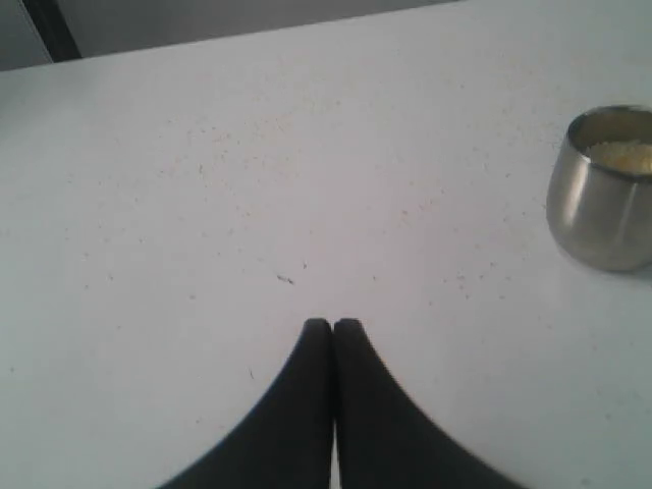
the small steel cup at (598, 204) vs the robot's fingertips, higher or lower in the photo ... higher
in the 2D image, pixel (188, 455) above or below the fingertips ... below
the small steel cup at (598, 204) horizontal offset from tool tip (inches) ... 6 to the right
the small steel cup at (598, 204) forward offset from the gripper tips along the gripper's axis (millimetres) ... 156
